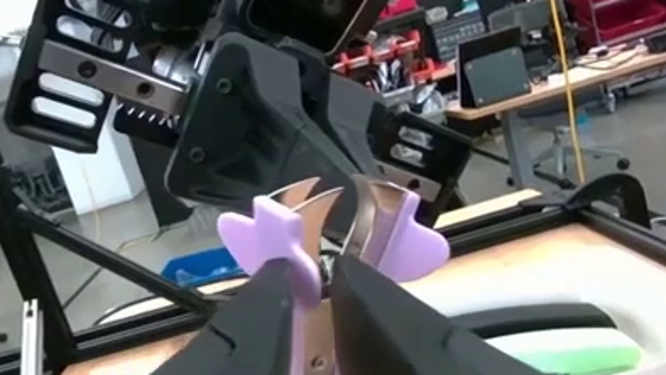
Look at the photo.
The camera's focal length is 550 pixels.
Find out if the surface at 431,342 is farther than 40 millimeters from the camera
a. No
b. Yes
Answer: b
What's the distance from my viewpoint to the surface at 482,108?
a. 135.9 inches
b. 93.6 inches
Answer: b
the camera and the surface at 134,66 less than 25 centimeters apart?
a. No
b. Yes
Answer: b
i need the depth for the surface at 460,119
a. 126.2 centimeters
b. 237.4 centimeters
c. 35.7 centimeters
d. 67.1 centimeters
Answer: b
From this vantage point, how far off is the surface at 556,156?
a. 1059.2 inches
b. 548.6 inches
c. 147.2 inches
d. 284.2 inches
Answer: c
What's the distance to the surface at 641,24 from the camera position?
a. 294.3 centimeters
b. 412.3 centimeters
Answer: b
